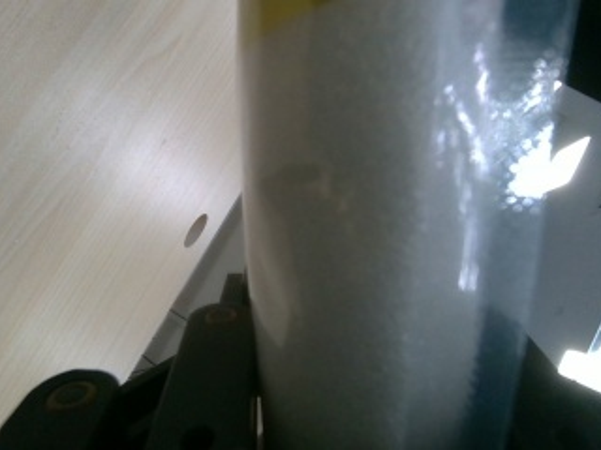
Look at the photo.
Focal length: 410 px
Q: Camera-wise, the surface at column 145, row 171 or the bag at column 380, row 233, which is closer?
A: The bag at column 380, row 233
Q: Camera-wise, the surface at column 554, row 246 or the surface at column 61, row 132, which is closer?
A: The surface at column 61, row 132
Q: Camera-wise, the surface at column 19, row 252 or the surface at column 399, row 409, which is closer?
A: The surface at column 399, row 409
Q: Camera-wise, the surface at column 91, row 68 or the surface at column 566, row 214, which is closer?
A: The surface at column 91, row 68
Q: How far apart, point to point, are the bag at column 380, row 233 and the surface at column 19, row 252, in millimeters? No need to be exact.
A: 275 millimeters
